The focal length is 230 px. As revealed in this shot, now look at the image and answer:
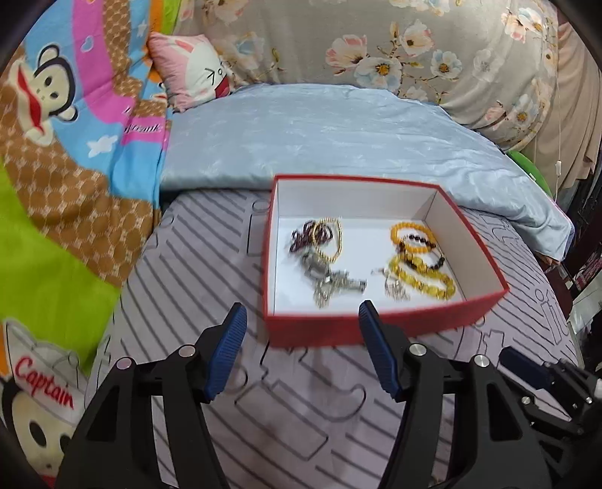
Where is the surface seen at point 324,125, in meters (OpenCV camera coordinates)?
(0.054, -0.281, 0.494)

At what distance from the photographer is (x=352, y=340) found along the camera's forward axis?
17.8cm

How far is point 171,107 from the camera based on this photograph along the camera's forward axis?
573mm

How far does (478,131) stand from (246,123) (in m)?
1.142

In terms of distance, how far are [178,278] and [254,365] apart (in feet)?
0.411

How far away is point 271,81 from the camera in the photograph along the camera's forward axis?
846mm

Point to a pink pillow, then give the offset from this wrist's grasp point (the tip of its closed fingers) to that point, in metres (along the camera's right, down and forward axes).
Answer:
(192,67), offset (-0.372, -0.637, 0.422)

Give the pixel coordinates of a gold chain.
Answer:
(331,237)

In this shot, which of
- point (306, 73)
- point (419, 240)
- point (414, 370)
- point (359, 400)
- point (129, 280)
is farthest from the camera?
point (306, 73)

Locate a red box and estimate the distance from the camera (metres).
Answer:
(338, 327), 0.153 metres

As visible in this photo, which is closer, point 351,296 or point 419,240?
point 351,296

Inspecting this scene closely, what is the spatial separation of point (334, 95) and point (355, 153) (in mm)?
587

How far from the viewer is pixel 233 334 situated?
95 mm

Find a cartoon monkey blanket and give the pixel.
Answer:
(57,150)

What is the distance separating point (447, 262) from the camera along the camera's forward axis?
0.259 m

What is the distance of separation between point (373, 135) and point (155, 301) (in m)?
0.518

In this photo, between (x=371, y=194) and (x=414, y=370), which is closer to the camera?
(x=414, y=370)

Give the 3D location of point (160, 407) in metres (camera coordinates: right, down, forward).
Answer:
(-0.117, 0.136, 0.129)

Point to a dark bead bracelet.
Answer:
[421, 248]

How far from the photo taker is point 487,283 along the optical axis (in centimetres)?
18.4

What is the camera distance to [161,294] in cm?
20.9

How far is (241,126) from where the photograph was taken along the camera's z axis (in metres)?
0.461

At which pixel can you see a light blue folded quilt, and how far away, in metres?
[319,131], 0.456 metres
